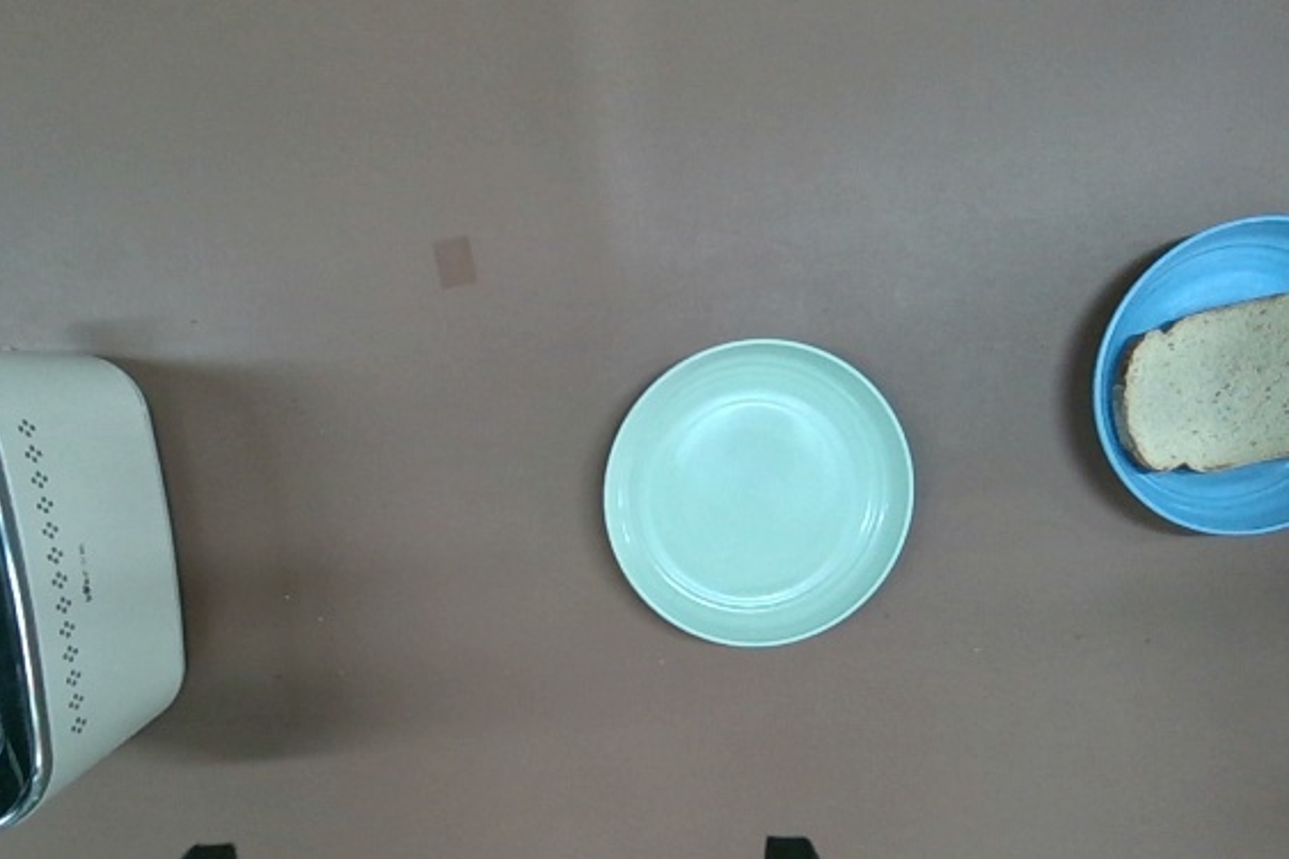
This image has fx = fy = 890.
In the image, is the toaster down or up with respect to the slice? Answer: down
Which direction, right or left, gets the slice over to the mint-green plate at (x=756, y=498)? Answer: left
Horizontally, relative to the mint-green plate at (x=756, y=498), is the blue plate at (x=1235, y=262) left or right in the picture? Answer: right
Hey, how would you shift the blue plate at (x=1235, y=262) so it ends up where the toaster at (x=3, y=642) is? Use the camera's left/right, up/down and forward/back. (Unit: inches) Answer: left by 27.5; down by 8.8; back by 5.2
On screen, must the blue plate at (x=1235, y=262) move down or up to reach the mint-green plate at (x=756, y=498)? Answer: down
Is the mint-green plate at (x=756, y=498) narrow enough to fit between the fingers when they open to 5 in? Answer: no
